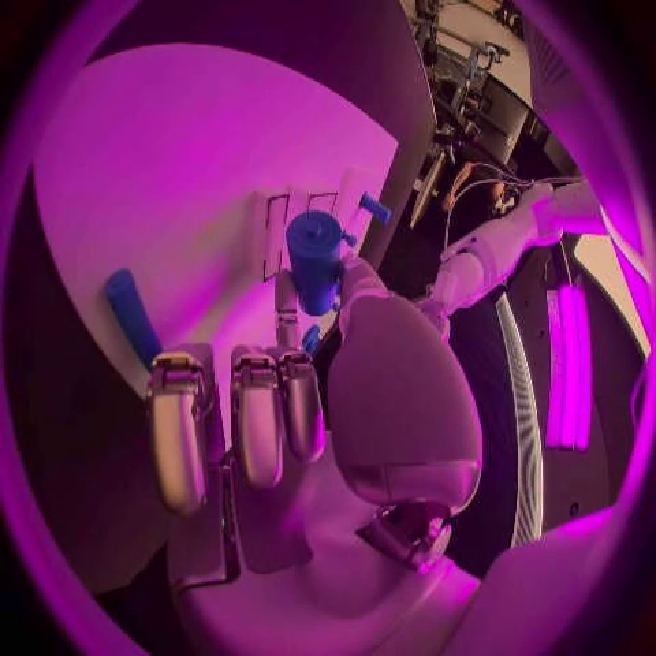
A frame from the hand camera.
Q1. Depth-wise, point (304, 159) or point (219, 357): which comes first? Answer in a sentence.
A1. When point (304, 159) and point (219, 357) are compared by distance to the camera, the closer is point (304, 159).

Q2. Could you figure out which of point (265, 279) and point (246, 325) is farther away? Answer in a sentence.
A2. Measured from the camera, the farther of point (265, 279) and point (246, 325) is point (246, 325).

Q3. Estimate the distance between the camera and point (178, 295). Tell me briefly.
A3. The distance between the lens and point (178, 295) is 8.9 cm.

